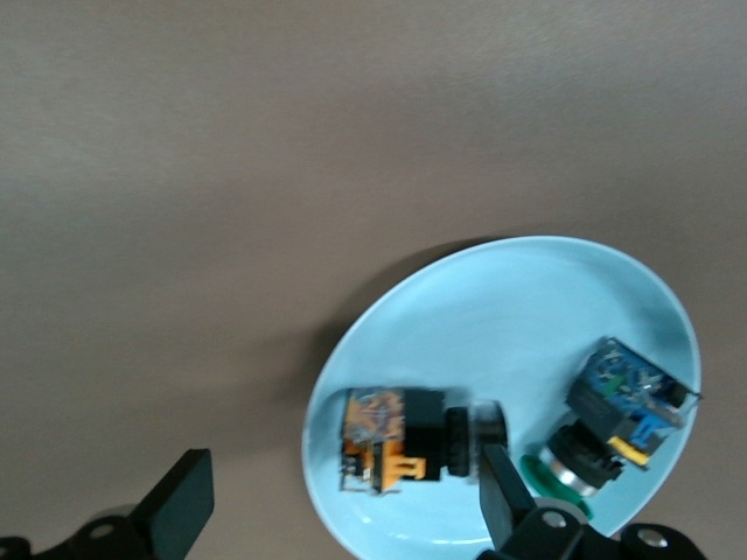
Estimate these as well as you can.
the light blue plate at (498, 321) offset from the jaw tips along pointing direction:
1.9 inches.
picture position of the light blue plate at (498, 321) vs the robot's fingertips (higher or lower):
Higher.
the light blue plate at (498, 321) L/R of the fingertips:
Right.
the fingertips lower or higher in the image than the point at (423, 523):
Higher.
